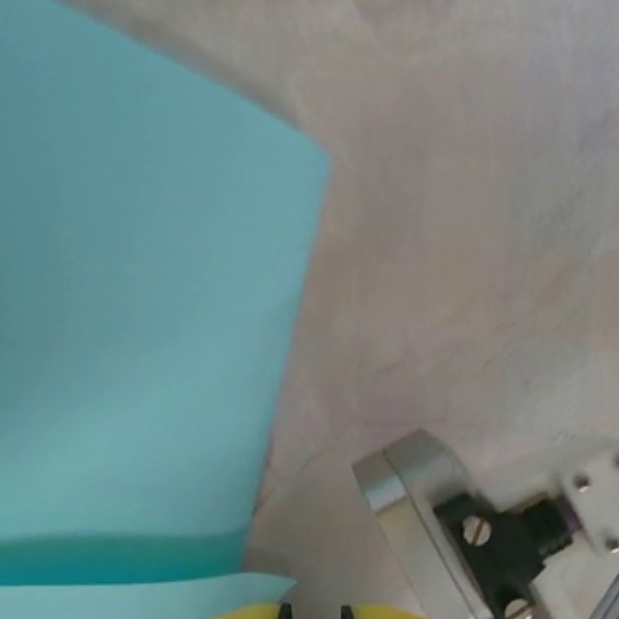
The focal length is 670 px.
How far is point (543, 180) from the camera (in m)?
0.299
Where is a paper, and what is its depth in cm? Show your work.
Position in the image: (80, 238)
Endpoints: (31, 579), (114, 30)
Apparent size = √((114 - 31)² + (579 - 30)²) = 555 px
True size ≈ 10.7 cm
Depth = focal length · true size / apparent size = 670 · 10.7 / 555 = 12.9 cm
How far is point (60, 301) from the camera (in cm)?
12.6
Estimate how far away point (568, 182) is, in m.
0.324
